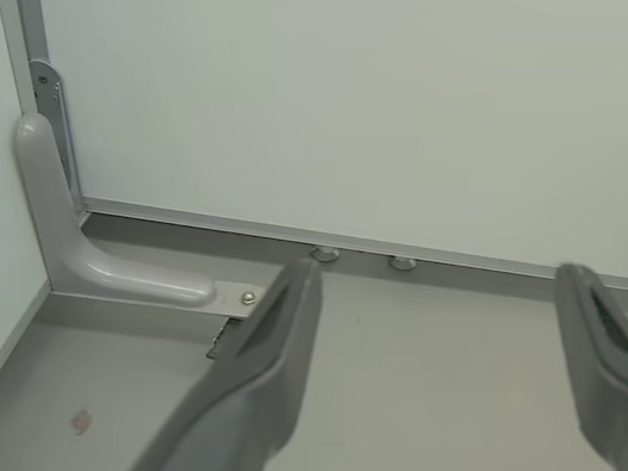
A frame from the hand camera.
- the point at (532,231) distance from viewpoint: 68 cm
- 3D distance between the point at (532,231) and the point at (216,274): 40 cm
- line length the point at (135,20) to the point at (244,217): 24 cm
